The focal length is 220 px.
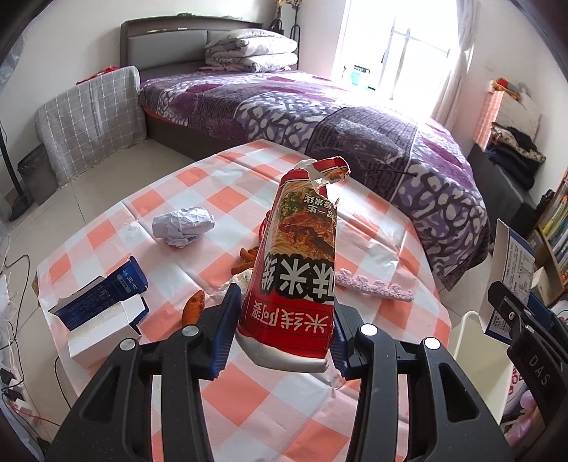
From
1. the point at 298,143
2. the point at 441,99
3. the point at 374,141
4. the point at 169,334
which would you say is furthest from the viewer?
the point at 441,99

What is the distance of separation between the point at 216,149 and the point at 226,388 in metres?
0.800

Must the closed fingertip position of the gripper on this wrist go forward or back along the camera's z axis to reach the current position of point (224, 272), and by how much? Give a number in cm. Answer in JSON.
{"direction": "forward", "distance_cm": 16.0}

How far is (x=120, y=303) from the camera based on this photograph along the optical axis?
20.1cm

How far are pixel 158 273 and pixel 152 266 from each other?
0.017m

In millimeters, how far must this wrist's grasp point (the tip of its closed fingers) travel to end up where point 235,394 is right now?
154

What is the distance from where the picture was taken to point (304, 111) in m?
0.575

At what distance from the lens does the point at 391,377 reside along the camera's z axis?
4.9 centimetres

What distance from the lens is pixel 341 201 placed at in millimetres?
416

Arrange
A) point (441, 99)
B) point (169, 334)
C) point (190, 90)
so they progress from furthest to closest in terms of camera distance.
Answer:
1. point (441, 99)
2. point (190, 90)
3. point (169, 334)

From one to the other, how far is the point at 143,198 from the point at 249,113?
17.21 inches

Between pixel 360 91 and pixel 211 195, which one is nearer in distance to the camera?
pixel 211 195

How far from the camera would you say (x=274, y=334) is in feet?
0.253

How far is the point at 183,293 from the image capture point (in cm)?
26.0

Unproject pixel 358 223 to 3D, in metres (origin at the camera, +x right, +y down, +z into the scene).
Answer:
(0.142, -0.022, 0.378)

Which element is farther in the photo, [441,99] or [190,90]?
[441,99]

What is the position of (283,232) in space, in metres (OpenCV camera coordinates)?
(0.002, -0.001, 0.092)

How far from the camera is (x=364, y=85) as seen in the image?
3.243m

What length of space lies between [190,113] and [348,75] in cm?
373.7

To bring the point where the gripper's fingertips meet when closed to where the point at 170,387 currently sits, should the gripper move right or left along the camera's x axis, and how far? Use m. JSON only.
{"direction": "left", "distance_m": 0.031}

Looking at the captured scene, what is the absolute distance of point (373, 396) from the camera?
0.044m

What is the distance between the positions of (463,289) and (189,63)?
2.318 m

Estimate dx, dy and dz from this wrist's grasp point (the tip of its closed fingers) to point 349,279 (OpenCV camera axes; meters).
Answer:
(0.098, 0.027, 0.162)

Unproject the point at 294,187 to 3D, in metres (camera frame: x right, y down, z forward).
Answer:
(0.007, -0.023, 0.102)

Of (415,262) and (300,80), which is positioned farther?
(300,80)

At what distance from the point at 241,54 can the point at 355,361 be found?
1795 millimetres

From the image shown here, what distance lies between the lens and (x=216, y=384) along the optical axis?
19.1 cm
